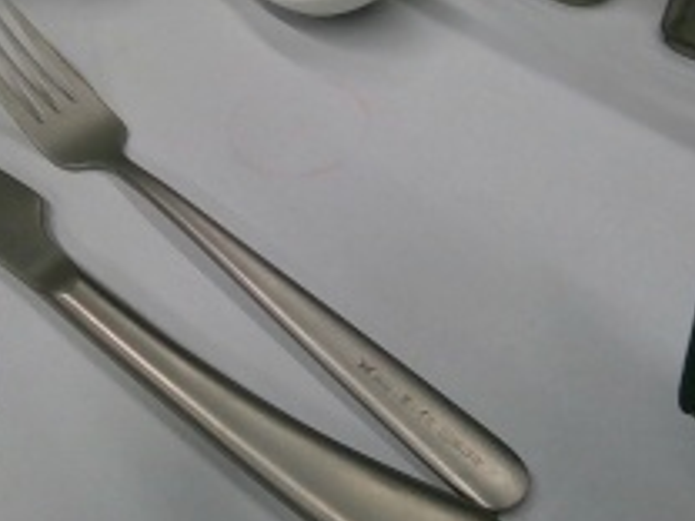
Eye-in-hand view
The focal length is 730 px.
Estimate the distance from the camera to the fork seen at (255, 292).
16.5 centimeters
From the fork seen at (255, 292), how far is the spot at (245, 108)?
6.3 centimeters
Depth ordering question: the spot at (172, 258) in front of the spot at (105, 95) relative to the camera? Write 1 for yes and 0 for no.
1
